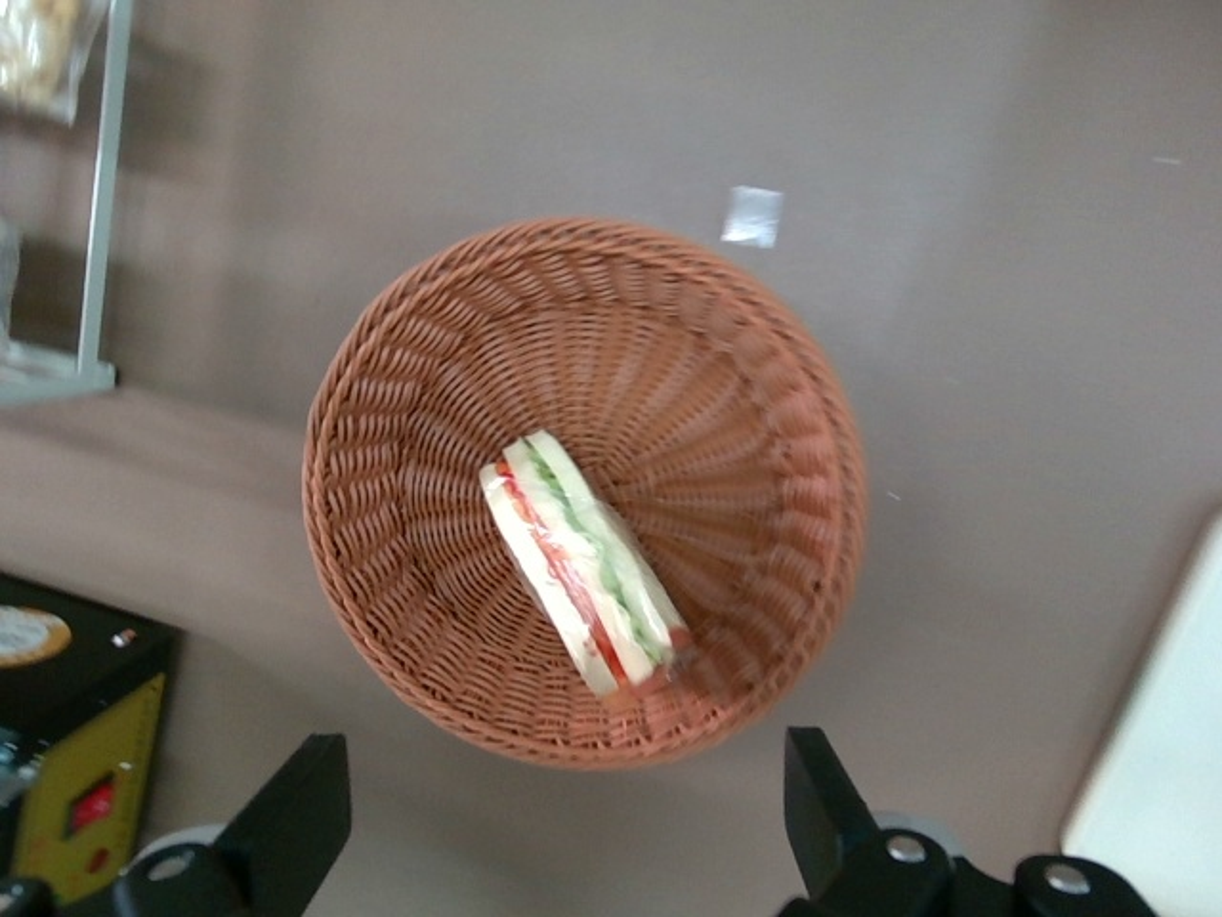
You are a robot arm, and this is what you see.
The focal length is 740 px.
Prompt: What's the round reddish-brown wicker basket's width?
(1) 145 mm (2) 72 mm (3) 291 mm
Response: 3

